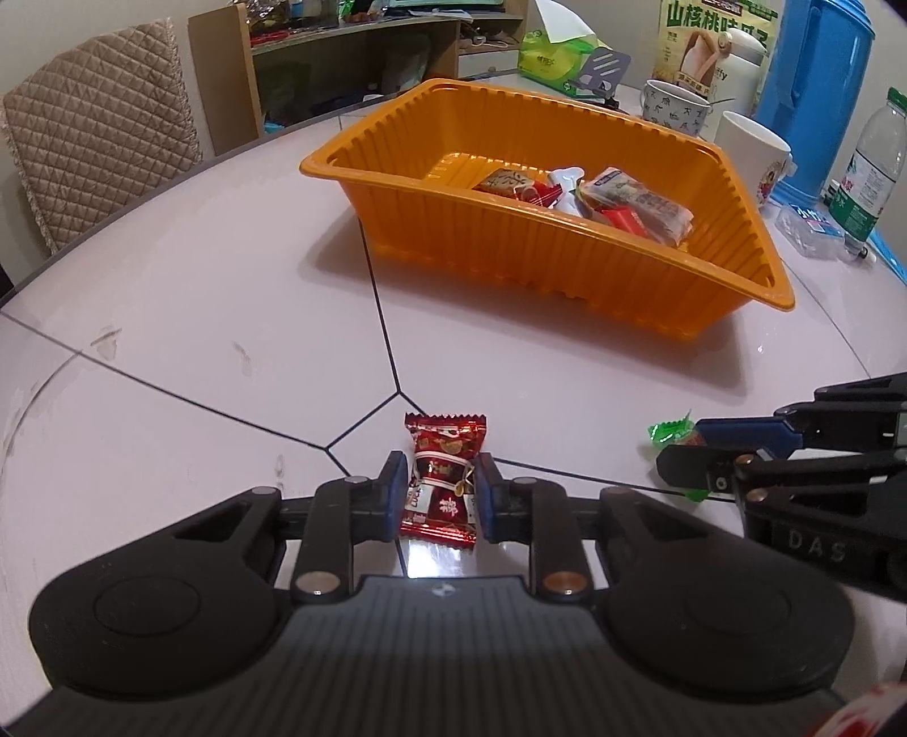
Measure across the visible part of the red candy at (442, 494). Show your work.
Real span ≈ 4.9 cm
Opposite edges: (440, 542), (446, 416)
Span in the image = sqrt((446 - 440)^2 + (542 - 416)^2) = 126 px
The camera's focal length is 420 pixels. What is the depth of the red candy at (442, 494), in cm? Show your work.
Distance from the camera = focal length * real span / span in the image = 420 * 4.9 / 126 = 16.3 cm
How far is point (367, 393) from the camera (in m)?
0.201
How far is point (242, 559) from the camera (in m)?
0.063
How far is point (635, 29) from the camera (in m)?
0.805
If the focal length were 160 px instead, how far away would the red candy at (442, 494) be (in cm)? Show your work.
Distance from the camera = focal length * real span / span in the image = 160 * 4.9 / 126 = 6.2 cm
